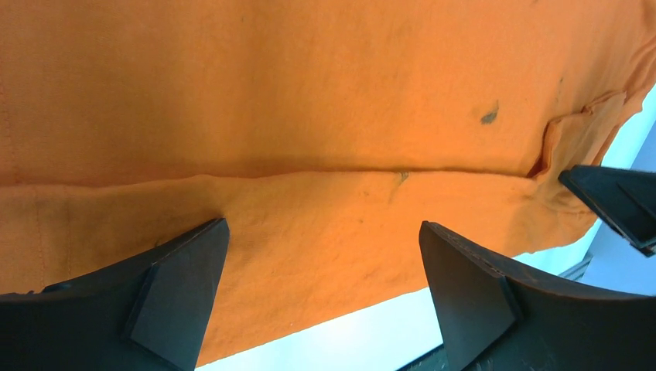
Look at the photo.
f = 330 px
What's the camera's distance to point (105, 278)? Measure in cm. Return JSON. -> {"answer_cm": 8.0}
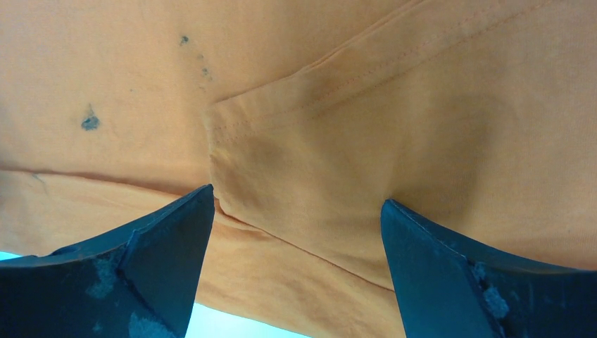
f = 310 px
What's the camera's distance to point (248, 114)? Measure in cm. Return JSON. -> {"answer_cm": 15.4}
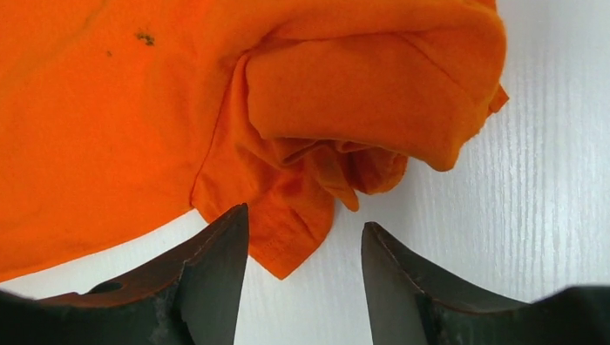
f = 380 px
What's the camera's distance to point (155, 166)? Measure in cm. Return JSON. -> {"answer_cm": 22.0}
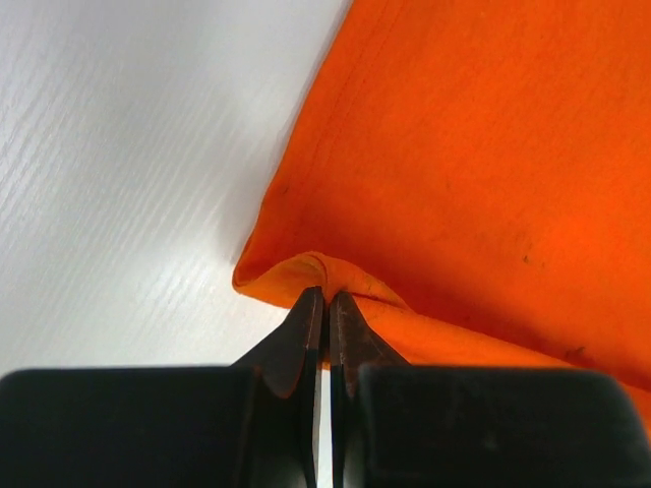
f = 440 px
What's the camera's distance to point (376, 343)? Measure in cm. Return JSON. -> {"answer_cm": 9.4}
